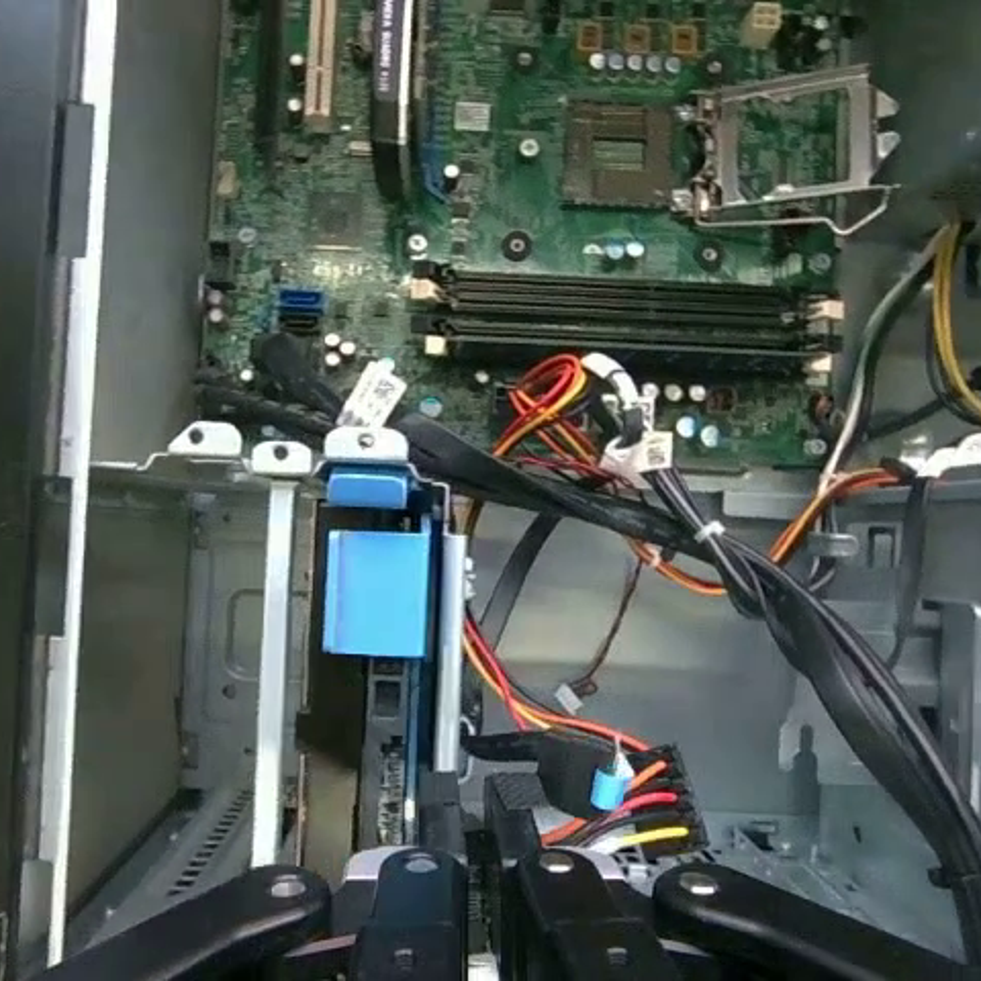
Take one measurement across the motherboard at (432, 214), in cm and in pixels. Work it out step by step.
Real size ≈ 24.3 cm
Edges: (210, 200), (836, 240)
Apparent size = √((836 - 210)² + (240 - 200)²) = 627 px
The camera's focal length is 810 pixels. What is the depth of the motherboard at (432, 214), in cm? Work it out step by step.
Depth = focal length · real size / apparent size = 810 · 24.3 / 627 = 31.4 cm
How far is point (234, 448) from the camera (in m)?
0.171
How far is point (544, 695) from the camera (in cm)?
32.7
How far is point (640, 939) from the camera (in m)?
0.090
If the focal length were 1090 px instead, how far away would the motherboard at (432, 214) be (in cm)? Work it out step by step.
Depth = focal length · real size / apparent size = 1090 · 24.3 / 627 = 42.2 cm
